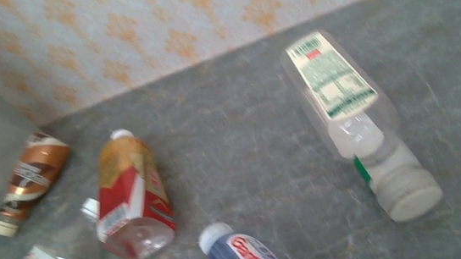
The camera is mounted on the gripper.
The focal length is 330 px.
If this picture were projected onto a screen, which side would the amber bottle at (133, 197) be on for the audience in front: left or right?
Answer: left
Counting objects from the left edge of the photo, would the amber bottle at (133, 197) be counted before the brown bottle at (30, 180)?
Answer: no
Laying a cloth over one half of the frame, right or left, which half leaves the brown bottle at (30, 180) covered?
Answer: left
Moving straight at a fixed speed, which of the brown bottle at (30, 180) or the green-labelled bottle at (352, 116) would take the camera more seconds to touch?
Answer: the brown bottle
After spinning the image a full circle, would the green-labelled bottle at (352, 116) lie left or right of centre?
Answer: right
